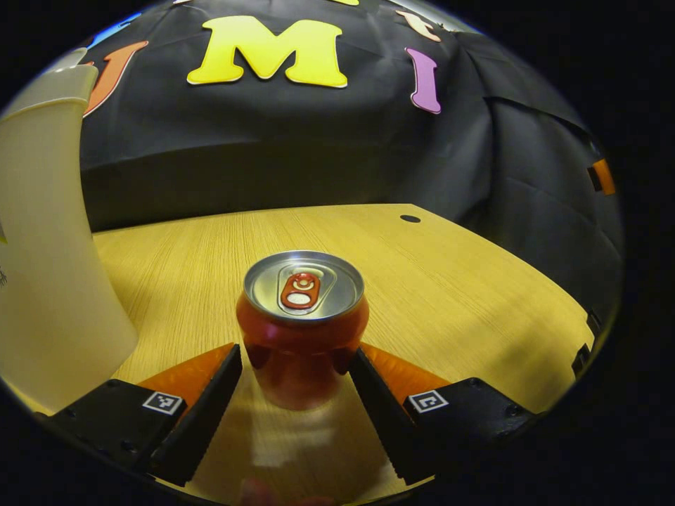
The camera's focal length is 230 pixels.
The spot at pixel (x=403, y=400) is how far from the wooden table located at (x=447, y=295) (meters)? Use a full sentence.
A straight line from the wooden table located at (x=447, y=295) to the spot at pixel (x=403, y=400) would be 0.212 m long.
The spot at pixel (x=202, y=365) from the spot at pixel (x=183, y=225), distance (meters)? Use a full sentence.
From the spot at pixel (x=202, y=365) to the spot at pixel (x=183, y=225) it is 0.395 m.
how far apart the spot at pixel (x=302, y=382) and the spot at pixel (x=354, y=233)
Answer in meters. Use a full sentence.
Measured in 3D, the distance from the spot at pixel (x=302, y=382) to the spot at pixel (x=354, y=233) is 0.325 m.
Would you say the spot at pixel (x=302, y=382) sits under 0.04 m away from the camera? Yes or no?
no
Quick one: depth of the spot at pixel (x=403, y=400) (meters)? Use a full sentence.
The spot at pixel (x=403, y=400) is at a depth of 0.076 m.
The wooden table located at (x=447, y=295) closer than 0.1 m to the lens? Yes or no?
no
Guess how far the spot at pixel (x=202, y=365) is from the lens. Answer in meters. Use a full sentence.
The distance from the camera to the spot at pixel (x=202, y=365) is 0.093 m.
